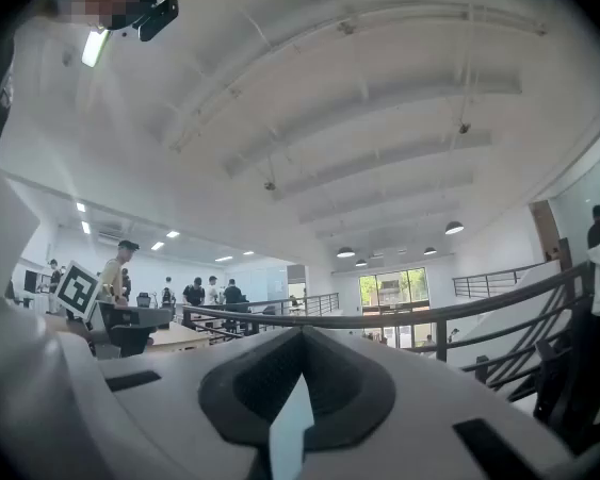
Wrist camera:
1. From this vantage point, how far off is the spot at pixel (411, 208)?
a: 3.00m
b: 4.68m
b
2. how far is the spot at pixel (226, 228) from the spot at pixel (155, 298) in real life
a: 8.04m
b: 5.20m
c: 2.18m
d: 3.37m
b
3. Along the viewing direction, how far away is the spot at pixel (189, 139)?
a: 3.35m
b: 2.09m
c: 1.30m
b
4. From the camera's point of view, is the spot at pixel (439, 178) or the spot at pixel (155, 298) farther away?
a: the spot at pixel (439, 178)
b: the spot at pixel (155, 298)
b
